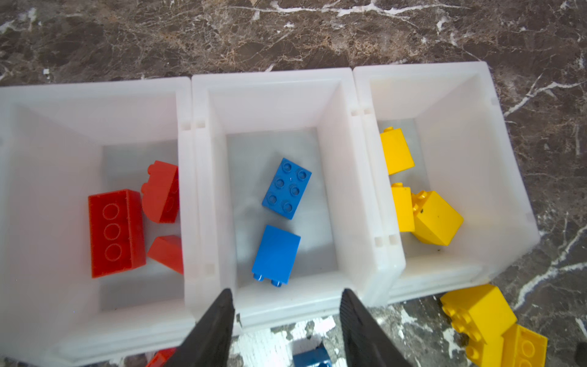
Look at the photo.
> Which way must the red oblong lego at pixel column 160, row 190 move to be centred horizontally in the photo, right or left?
right
> Looking at this image, is the blue lego at pixel column 286, row 190 placed to the right or the left of the red oblong lego at pixel column 160, row 190?
right
